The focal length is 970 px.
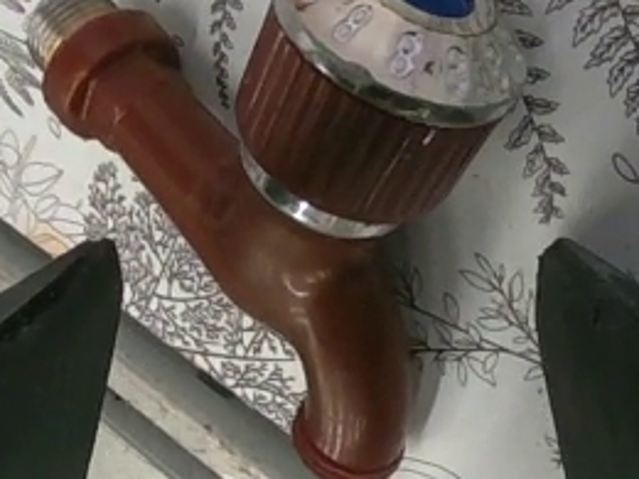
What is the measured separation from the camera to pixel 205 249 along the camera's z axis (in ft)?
0.560

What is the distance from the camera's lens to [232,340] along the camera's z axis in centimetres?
20.3

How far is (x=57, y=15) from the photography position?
18.5cm

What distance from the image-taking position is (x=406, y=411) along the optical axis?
0.165 metres

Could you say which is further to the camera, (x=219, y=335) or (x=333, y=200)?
(x=219, y=335)

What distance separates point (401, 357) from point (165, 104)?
0.062 meters

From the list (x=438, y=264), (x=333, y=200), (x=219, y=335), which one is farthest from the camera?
(x=219, y=335)

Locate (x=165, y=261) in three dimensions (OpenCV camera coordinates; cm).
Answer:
(-3.3, 0.4, 21.1)

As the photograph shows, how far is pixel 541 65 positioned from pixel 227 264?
62mm

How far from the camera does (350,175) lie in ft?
0.435

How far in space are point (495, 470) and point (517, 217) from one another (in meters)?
0.045

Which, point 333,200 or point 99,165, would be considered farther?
point 99,165

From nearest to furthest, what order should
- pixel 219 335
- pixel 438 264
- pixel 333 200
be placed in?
pixel 333 200
pixel 438 264
pixel 219 335

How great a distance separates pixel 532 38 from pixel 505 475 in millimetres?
74

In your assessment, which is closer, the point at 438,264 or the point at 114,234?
the point at 438,264

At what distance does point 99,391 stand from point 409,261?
0.058m

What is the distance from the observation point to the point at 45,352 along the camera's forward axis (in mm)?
114

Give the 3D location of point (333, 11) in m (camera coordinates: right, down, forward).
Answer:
(0.002, -0.030, 0.125)

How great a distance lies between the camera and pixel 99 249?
14.4cm

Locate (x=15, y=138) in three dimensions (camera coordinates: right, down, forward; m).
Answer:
(-0.075, -0.025, 0.238)

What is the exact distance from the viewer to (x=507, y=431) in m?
0.165

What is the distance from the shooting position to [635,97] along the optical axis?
138mm

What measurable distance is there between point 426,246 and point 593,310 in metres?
0.051
